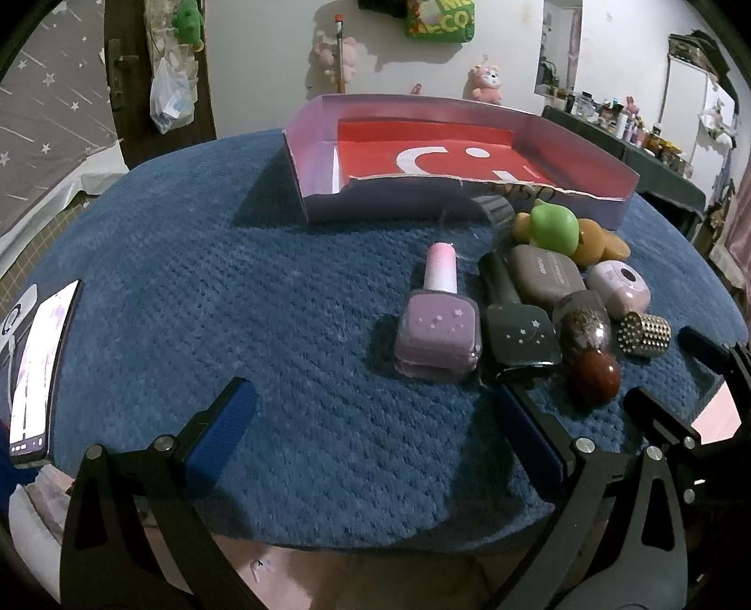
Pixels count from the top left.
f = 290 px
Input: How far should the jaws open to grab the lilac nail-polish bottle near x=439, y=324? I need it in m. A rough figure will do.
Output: 0.03 m
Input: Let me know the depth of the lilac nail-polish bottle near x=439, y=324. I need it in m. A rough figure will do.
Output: 0.12 m
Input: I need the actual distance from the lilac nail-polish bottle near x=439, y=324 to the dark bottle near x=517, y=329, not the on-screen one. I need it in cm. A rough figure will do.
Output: 3 cm
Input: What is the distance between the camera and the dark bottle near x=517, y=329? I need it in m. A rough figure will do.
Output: 0.11 m
